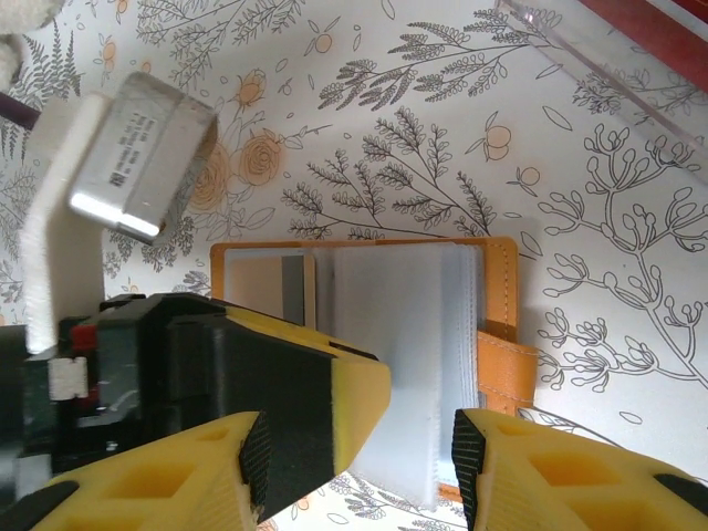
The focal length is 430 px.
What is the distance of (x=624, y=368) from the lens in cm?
15.0

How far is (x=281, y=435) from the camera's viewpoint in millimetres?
120

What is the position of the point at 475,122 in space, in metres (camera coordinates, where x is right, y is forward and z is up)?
(0.048, 0.174, 0.058)

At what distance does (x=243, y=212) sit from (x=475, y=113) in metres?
0.13

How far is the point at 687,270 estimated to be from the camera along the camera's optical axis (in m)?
0.14

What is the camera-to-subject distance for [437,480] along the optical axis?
6.59 inches

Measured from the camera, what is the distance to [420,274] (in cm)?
16.6

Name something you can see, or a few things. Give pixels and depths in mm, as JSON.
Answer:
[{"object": "pale cream panel", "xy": [271, 290], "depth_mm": 209}]

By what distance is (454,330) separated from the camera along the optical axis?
164 millimetres

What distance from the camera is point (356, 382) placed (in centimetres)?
13.1

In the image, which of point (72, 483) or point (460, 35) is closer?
point (72, 483)

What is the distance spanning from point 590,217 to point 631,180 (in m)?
0.02

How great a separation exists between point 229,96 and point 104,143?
13.9cm

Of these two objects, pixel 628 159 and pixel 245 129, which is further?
pixel 245 129

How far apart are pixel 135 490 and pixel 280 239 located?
0.16m

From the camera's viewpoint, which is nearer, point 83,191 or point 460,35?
point 83,191

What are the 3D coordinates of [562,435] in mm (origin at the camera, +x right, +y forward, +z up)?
(36, 74, -30)

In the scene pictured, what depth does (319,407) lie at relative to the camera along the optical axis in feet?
0.40
